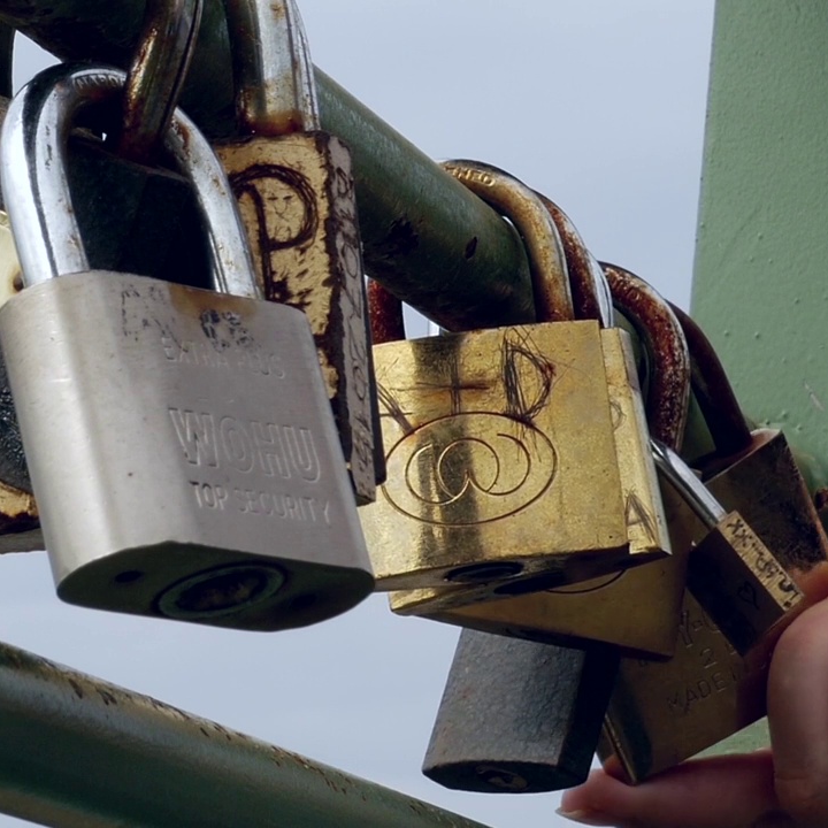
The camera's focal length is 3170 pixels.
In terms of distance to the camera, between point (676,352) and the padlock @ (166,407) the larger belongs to point (676,352).
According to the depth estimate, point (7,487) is 46.3 centimeters from the camera.
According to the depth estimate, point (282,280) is 46.7 centimeters from the camera.
